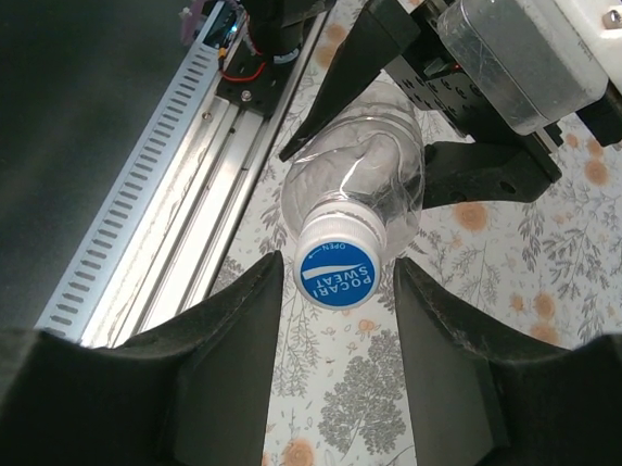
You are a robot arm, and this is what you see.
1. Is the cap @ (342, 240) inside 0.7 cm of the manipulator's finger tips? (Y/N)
N
